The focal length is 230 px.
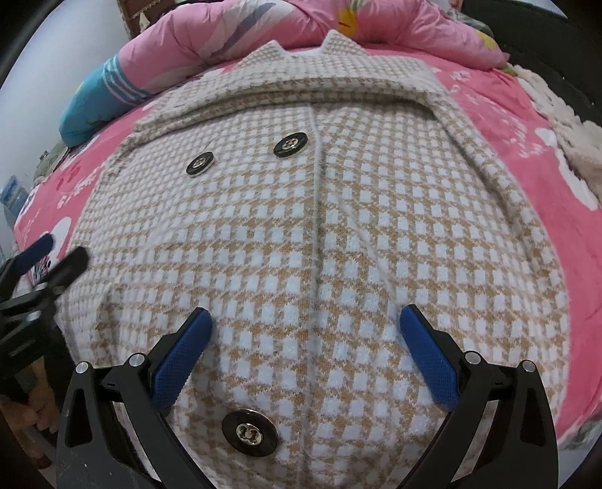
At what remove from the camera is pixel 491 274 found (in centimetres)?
33.5

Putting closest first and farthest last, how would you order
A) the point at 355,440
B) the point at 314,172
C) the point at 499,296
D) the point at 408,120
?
the point at 355,440 < the point at 499,296 < the point at 314,172 < the point at 408,120

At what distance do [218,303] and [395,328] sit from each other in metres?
0.30

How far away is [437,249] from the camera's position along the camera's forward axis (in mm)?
389

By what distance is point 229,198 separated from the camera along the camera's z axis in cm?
46.7

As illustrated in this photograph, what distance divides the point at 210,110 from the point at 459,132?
0.83m

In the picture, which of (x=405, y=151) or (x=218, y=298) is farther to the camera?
(x=405, y=151)

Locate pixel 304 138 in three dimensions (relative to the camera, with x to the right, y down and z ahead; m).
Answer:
(-0.008, -0.262, 0.519)

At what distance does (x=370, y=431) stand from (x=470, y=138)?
726 millimetres

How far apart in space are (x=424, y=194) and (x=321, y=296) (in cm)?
32.2

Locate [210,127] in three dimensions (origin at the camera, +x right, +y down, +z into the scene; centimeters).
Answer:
(-34.0, -41.8, 67.9)

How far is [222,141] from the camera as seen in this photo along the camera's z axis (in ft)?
2.00

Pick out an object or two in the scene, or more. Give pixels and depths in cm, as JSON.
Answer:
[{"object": "large beige-and-white houndstooth knit coat", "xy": [339, 233], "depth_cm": 40.9}]

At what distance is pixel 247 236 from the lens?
1.347 ft

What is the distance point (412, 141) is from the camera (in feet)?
1.83

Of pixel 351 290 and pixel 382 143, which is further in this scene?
pixel 382 143

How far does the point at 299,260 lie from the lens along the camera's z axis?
0.38m

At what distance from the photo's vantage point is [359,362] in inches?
12.29
